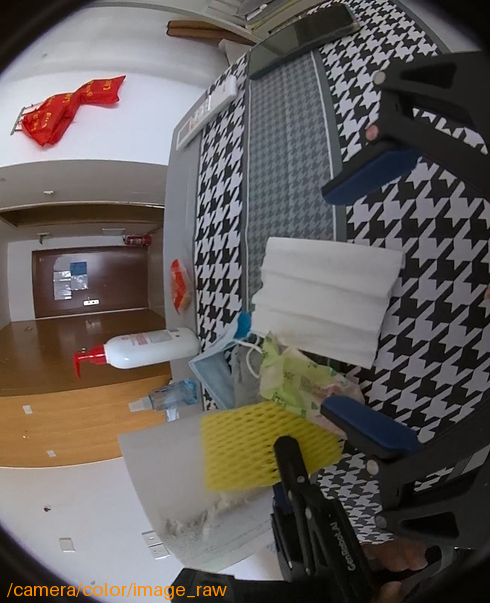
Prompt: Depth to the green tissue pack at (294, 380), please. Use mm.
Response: approximately 147 mm

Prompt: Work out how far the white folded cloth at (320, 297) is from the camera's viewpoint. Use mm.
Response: approximately 160 mm

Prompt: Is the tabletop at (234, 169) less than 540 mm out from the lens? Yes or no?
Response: yes

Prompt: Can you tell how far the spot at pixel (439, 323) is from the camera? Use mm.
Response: approximately 104 mm

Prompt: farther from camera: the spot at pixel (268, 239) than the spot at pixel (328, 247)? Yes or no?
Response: yes

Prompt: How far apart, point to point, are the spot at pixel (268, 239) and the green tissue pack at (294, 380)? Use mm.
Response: approximately 119 mm

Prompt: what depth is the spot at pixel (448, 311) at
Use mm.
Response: approximately 99 mm

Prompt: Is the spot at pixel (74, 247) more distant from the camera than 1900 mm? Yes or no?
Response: yes

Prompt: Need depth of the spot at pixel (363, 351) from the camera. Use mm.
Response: approximately 141 mm

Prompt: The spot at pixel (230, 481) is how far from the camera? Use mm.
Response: approximately 135 mm

